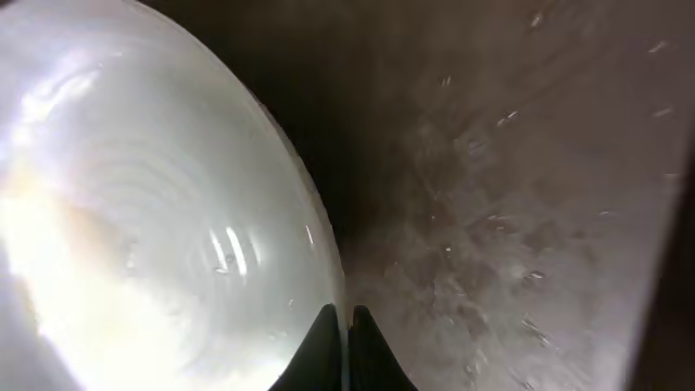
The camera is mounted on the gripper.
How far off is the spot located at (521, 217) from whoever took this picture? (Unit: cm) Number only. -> 11.5
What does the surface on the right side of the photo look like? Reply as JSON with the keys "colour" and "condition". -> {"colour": "dark greyish brown", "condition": "wet-looking, with shiny droplets"}
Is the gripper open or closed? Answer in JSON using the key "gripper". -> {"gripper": "closed"}
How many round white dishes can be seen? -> Just one
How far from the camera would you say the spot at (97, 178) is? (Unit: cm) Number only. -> 11.8
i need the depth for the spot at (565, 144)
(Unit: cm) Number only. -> 11.2
